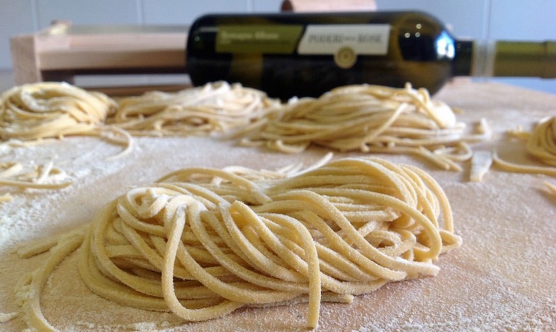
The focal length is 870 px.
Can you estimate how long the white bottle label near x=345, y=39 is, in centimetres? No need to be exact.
8cm
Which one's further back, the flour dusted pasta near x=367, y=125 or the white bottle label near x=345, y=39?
The white bottle label
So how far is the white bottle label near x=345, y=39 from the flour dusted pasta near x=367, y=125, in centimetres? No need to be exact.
14cm
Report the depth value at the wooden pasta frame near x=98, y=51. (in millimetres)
815mm
